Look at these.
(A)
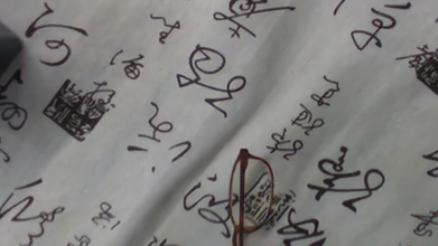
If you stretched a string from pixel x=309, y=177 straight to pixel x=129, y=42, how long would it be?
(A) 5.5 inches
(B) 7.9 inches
A
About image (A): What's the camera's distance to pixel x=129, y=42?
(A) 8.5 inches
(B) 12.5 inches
B
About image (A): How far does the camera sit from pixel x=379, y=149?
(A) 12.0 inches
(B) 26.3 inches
A
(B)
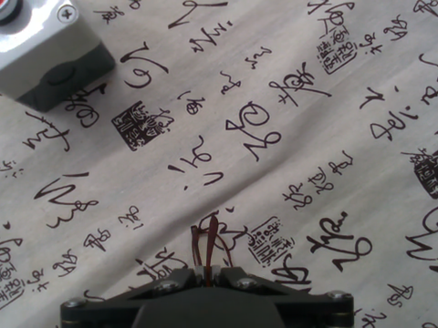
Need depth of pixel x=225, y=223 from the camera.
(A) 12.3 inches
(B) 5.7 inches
A
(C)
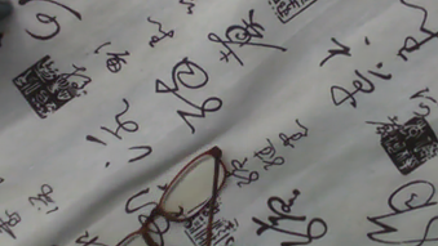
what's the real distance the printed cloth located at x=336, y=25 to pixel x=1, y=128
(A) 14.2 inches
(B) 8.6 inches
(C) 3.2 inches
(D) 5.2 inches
B
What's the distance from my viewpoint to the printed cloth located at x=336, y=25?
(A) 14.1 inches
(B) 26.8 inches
A
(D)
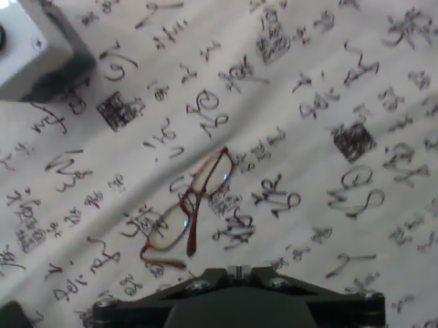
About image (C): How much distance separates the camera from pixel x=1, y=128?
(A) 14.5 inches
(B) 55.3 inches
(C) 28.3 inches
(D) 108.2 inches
A
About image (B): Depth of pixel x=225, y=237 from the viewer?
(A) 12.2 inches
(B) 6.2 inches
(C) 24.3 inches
A
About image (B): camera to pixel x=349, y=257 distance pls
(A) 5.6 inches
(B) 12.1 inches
B
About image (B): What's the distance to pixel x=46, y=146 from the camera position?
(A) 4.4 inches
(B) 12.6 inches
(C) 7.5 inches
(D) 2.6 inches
B
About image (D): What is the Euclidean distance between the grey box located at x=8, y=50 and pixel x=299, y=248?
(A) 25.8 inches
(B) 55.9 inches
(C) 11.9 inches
C
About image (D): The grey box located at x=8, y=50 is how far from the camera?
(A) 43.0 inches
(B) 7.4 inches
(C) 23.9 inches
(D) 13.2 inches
D
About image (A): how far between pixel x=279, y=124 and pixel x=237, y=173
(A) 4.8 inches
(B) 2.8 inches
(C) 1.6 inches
C
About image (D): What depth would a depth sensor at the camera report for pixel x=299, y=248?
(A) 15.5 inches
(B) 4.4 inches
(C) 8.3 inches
A
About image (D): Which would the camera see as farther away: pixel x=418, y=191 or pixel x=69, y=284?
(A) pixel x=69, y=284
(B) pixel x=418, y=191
A
